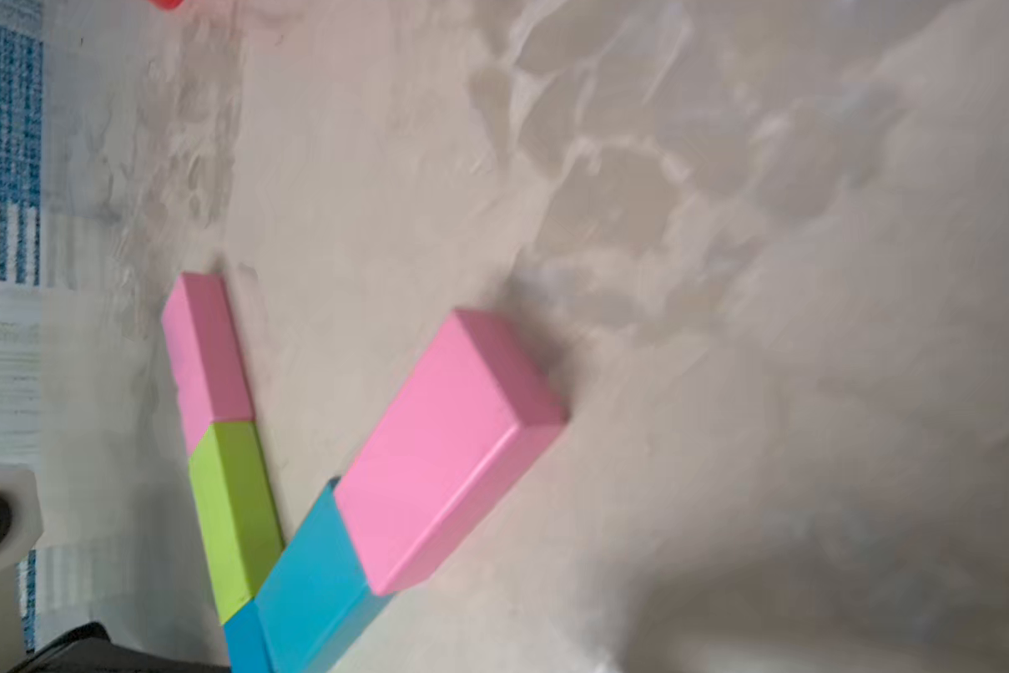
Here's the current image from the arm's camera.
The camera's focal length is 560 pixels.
> What's the distance to the pink block at pixel (474, 417) from the camera position? Report lengths in millimetres. Answer in JSON.
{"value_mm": 110}
> Give the true size of the lime green block at pixel (240, 528) along its longest axis. Report lengths in millimetres. Answer in JSON.
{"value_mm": 57}
> Let me know the depth of the lime green block at pixel (240, 528). Report lengths in millimetres. Answer in JSON.
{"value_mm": 186}
